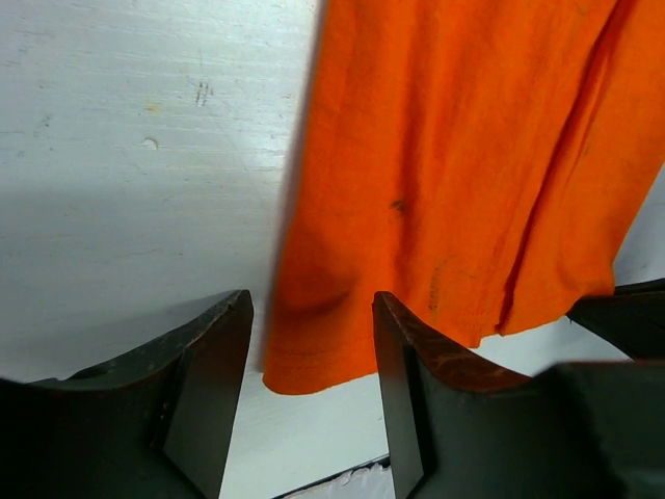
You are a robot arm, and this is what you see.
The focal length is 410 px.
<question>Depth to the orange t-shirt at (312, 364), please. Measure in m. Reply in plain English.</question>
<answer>It's roughly 0.167m from the lens.</answer>
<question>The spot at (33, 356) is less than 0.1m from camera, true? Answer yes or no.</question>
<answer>no</answer>
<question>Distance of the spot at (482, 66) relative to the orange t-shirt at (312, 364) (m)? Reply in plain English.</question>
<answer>Roughly 0.131m in a straight line.</answer>
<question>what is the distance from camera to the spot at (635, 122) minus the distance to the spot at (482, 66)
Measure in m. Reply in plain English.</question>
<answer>My estimate is 0.056m.</answer>
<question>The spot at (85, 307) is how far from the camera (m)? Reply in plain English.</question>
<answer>It's 0.126m away.</answer>
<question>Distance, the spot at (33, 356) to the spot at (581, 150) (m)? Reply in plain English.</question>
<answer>Just about 0.238m.</answer>
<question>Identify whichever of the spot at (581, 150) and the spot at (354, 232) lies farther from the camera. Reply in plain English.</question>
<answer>The spot at (581, 150).</answer>
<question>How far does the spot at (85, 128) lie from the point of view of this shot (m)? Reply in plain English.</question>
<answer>About 0.105m.</answer>
